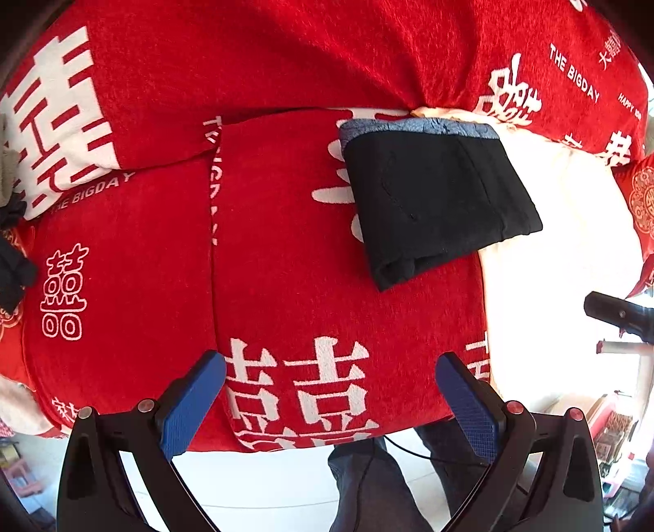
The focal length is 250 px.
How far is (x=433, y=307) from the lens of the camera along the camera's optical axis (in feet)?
0.98

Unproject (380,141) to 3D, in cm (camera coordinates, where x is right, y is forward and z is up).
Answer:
(6.3, 27.2, 16.4)

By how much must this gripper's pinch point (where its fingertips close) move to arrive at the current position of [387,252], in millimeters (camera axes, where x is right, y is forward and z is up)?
(60, 120, 59)

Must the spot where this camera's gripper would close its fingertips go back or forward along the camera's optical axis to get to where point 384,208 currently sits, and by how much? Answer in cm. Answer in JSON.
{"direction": "forward", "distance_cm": 12.9}

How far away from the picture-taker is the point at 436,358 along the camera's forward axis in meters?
0.29

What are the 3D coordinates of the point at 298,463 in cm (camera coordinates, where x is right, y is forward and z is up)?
(-11.8, 76.6, -71.5)

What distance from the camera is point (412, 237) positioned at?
9.82 inches

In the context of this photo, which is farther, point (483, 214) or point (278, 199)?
point (278, 199)

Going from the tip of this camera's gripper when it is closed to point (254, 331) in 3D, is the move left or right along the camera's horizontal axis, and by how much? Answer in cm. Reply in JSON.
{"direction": "left", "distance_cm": 9.5}

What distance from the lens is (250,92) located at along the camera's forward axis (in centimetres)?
29.0

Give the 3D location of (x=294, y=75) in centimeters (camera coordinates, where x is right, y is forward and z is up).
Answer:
(-4.9, 27.4, 28.6)

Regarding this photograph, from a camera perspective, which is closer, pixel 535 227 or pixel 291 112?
pixel 535 227

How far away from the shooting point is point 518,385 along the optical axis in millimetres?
293

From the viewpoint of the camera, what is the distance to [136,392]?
26.2 centimetres

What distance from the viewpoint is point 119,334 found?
273 mm

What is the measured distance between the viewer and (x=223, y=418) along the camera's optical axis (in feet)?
0.96

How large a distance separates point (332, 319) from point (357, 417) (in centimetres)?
13.7

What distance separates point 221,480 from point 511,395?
3.507 ft

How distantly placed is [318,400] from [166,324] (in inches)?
9.10

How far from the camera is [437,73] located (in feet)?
0.87

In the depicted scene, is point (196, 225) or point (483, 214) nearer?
point (483, 214)

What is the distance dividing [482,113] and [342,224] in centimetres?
36.9

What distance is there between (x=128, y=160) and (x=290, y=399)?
17.89 inches

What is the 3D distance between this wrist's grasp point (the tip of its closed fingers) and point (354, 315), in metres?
0.17

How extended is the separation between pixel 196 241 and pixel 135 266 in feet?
0.36
